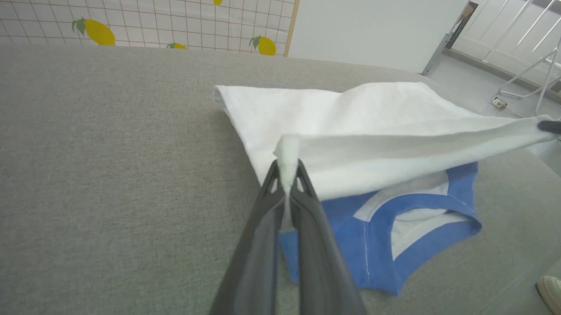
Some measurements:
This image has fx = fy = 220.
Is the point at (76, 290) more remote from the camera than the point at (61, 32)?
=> No
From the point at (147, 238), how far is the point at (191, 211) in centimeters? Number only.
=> 3.3
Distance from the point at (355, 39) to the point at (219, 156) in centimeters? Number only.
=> 127.5
